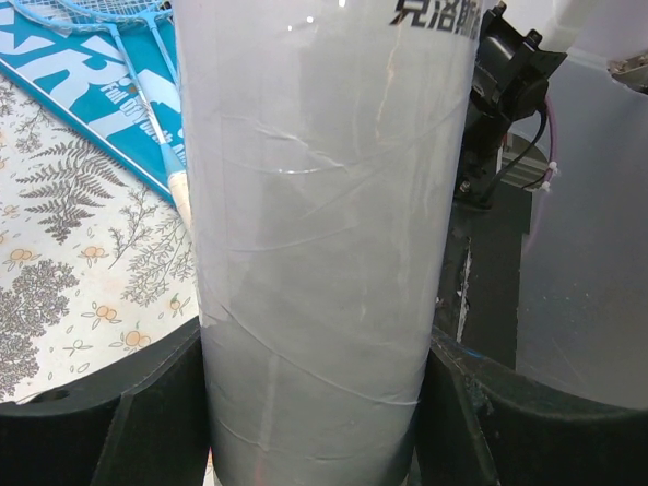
1. How far apart sideways are the gripper tips and the white tube seen at (x=324, y=108), and in what direction?
Maybe 0.3 cm to the right.
2. Left or right: where is the floral cloth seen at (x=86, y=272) relative to the jaws?
I'm going with left.
3. How far away does the white tube seen at (x=324, y=108) sit from the point where this was shot?
7.1 cm from the camera.
